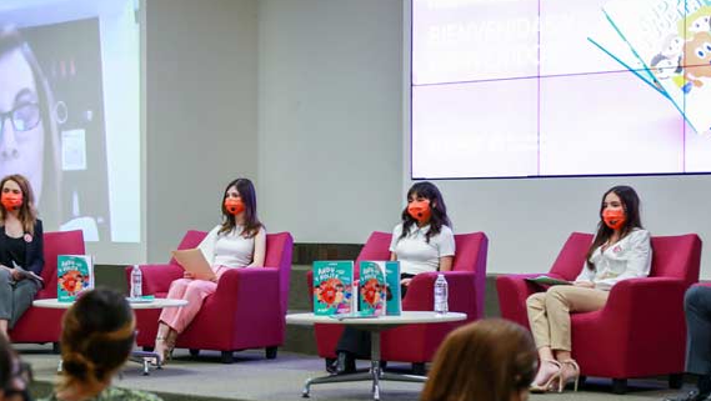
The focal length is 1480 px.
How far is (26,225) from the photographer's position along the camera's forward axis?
8595mm

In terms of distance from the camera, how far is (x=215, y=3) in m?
10.2

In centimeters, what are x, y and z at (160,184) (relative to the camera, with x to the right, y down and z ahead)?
(-130, -11, 985)

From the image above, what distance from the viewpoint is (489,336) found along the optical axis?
2458 mm

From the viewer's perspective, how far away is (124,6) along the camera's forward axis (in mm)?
9890

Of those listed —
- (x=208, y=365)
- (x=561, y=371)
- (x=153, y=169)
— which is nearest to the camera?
(x=561, y=371)

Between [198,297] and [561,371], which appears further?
[198,297]

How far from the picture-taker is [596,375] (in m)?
6.77

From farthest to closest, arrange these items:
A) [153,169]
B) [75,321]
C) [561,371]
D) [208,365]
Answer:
[153,169] > [208,365] > [561,371] > [75,321]

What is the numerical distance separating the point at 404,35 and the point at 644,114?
1.67m

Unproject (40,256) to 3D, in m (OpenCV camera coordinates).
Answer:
(-1.85, 0.33, 8.63)

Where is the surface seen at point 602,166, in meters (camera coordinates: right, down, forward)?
(1.38, -0.19, 8.27)

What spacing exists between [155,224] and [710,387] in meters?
4.78

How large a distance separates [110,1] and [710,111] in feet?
13.8

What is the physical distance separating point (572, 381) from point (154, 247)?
12.3 ft

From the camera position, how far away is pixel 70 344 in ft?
9.84

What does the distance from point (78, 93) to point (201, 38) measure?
0.95 m

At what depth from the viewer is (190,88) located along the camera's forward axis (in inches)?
396

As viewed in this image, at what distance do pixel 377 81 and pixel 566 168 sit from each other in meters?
1.94

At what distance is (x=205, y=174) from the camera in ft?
33.4

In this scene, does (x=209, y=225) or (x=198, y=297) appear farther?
(x=209, y=225)

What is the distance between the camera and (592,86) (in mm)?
8262
